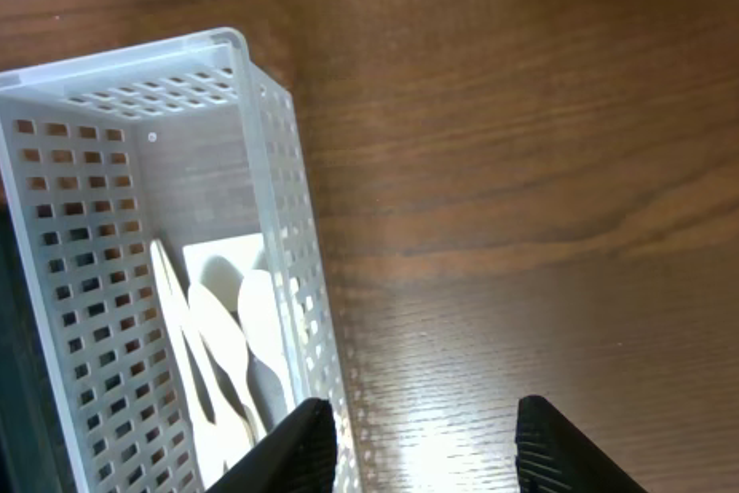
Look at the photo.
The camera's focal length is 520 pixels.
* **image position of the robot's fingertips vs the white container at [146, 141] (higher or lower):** Lower.
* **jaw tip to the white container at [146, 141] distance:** 290 millimeters.
